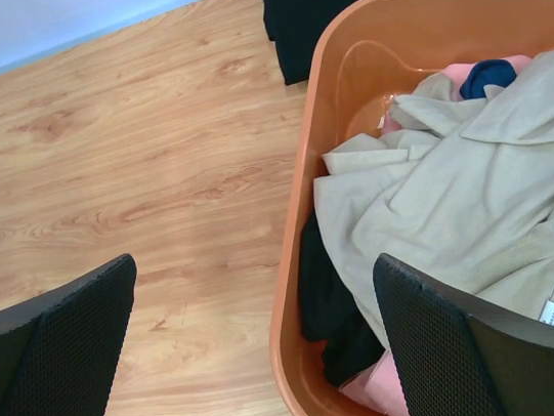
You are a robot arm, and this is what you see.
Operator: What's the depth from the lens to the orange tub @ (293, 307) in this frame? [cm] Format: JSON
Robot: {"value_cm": 30.5}
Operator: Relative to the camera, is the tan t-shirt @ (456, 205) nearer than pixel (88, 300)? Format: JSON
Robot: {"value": false}
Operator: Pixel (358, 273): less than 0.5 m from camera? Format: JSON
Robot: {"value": true}
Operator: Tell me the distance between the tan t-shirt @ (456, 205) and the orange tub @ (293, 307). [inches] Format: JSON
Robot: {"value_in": 5.6}
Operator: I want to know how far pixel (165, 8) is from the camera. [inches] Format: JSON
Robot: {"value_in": 25.5}
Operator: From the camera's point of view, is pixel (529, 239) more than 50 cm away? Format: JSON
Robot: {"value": false}
